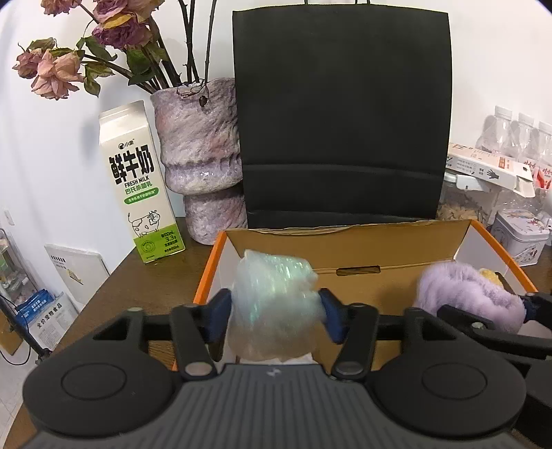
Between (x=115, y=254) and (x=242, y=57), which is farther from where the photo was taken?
(x=115, y=254)

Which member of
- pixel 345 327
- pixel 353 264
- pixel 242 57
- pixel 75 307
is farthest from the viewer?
pixel 75 307

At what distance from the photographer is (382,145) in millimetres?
263

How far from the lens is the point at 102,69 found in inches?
8.89

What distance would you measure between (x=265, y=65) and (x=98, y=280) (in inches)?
34.03

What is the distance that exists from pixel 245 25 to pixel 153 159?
0.204 m

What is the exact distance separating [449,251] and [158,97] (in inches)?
16.94

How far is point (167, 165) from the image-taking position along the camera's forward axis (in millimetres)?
319

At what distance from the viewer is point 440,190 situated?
0.877ft

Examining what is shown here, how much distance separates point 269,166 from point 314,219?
3.46 inches

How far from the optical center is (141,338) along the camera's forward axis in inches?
2.89

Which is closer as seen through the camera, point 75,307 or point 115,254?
point 115,254

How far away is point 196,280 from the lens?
326mm

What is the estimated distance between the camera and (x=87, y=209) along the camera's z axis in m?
0.578

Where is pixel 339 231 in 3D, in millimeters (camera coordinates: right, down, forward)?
(73, 1, 284)

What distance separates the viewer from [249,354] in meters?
0.118

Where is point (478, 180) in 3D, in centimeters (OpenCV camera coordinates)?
(25.7, -6.2, 24.7)
